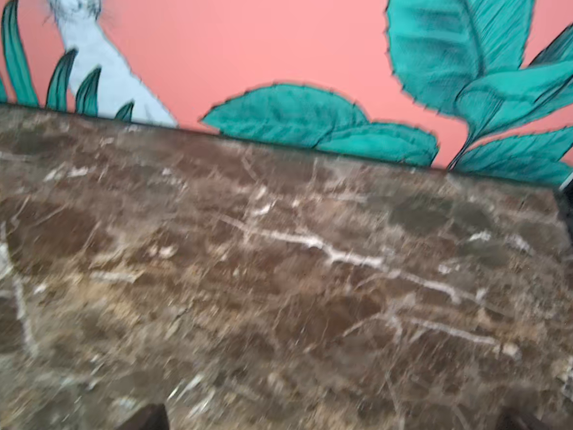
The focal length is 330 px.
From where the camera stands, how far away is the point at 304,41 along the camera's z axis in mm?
388

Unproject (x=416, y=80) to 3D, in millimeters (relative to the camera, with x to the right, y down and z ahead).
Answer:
(158, -150, 385)

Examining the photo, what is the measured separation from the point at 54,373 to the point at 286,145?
32.8cm

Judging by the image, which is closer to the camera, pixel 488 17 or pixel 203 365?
pixel 203 365

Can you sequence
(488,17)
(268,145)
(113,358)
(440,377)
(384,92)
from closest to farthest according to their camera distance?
(440,377)
(113,358)
(488,17)
(384,92)
(268,145)

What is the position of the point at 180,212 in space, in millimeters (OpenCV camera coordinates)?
(-113, -1, 383)

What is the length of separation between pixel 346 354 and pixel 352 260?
0.094 m

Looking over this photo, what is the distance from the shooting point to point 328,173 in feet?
1.367

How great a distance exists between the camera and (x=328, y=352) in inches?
11.17

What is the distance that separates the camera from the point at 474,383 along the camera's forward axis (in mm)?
261

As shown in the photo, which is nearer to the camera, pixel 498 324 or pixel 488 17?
pixel 498 324

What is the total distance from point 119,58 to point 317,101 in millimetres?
253

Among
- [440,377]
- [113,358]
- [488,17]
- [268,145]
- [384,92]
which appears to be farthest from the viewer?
[268,145]

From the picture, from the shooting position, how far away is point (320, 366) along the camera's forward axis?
0.909 feet

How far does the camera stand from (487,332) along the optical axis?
28.8 centimetres

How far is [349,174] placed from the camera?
0.416 m

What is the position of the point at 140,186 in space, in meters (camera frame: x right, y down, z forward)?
(-0.164, -0.029, 0.406)

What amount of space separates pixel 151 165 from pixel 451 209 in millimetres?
368

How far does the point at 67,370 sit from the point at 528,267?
45.0cm

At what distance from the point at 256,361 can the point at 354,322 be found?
0.310 feet

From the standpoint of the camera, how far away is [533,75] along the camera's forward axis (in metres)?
0.348

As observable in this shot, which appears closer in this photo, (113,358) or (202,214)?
(113,358)

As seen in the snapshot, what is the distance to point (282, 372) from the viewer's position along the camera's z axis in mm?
276
